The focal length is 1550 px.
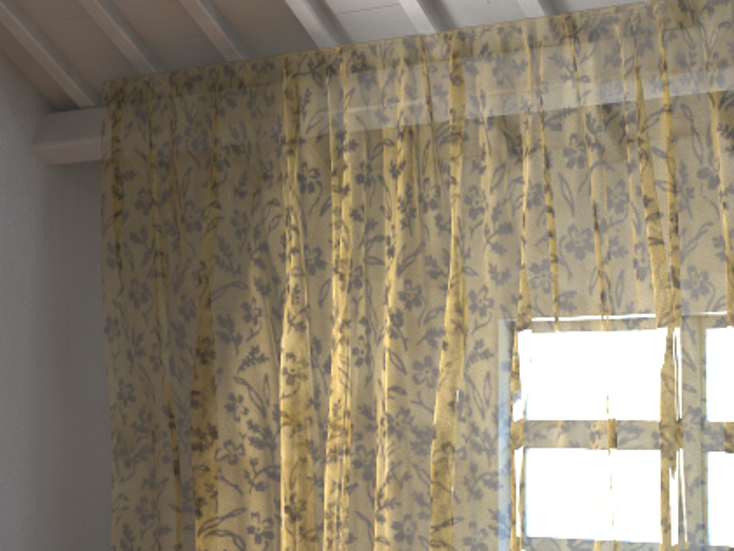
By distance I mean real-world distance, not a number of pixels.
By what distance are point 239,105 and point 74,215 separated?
9.33 metres

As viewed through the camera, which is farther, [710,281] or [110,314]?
[110,314]

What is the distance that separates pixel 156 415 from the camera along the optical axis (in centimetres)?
1459

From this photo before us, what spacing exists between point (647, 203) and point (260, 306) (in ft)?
20.1

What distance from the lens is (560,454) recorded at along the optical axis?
12294 millimetres

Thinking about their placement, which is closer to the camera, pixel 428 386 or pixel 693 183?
pixel 693 183

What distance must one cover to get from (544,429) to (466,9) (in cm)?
874

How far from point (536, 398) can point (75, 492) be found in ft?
25.6

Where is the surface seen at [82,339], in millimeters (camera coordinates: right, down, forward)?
(-1272, 285, 6865)

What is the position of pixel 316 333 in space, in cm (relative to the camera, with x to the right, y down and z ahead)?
(-52, 59, 1566)

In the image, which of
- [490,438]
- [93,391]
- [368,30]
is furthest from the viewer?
[490,438]

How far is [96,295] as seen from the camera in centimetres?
697

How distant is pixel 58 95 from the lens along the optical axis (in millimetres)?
6696

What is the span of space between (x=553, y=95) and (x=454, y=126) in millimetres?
8689

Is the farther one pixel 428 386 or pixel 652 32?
pixel 428 386

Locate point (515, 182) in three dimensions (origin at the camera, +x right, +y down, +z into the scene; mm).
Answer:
(1373, -866, 14456)

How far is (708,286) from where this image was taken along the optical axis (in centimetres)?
1305

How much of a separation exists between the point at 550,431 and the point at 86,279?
770 centimetres

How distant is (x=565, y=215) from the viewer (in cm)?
1402

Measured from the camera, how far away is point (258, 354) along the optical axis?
52.0 ft

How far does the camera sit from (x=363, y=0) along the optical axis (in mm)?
5696

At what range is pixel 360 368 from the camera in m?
14.9

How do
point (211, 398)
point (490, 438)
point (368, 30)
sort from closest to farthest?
point (368, 30)
point (490, 438)
point (211, 398)
